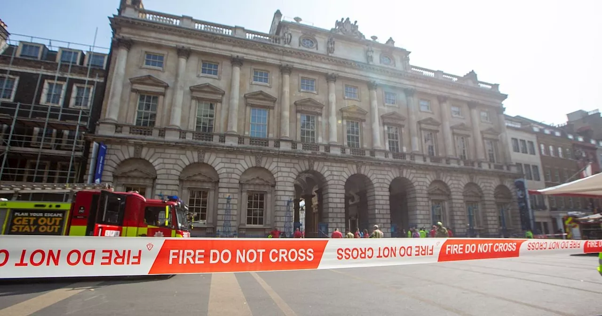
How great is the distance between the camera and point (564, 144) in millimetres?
39281

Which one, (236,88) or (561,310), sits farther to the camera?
(236,88)

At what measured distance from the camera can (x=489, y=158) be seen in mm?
29625

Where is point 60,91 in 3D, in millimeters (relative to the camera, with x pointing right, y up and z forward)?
(-18121, 5013, 22344)

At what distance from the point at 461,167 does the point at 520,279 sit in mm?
20445

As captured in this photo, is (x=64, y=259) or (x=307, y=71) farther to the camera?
(x=307, y=71)

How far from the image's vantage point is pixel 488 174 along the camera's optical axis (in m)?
28.0

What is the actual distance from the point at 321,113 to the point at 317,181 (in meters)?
5.63

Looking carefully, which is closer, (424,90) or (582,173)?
(424,90)

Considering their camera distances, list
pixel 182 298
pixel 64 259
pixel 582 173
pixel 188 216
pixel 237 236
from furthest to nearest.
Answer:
pixel 582 173 → pixel 237 236 → pixel 188 216 → pixel 182 298 → pixel 64 259

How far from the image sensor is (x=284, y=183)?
2122cm

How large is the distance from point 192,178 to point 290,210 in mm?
6941

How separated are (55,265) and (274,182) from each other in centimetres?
1637

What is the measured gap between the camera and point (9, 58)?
22.2 meters

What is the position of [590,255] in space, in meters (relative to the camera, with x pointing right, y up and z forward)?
(14.81, -4.98, 15.15)

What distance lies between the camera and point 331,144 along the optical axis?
23.3 metres

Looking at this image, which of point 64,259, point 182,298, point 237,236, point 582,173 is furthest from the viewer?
point 582,173

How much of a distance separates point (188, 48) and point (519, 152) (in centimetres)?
3707

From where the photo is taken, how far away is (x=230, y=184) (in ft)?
65.9

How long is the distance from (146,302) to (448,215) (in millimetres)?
25597

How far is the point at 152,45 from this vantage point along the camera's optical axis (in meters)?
22.0

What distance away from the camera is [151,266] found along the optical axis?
5.28m

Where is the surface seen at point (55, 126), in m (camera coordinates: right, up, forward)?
(-17.16, 2.22, 20.72)
